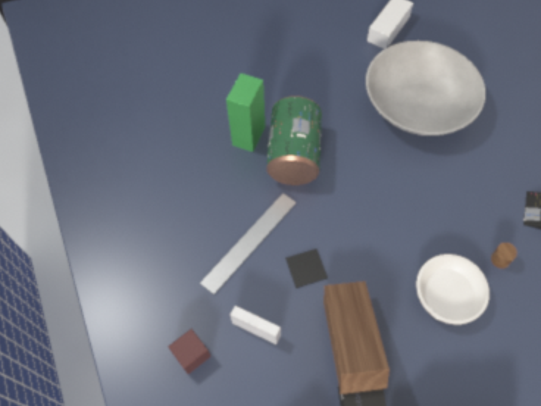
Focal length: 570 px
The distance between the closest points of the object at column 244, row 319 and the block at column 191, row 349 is 4 cm.
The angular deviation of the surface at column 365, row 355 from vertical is 68 deg.
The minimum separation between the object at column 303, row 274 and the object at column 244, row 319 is 6 cm.
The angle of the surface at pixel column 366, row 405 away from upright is 90 deg.
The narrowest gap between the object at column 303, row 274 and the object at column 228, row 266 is 4 cm.
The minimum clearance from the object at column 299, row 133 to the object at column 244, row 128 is 1 cm.
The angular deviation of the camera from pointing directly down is 29 deg.
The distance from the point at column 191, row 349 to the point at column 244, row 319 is 7 cm.
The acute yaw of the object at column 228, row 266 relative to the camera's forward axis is 42 deg.
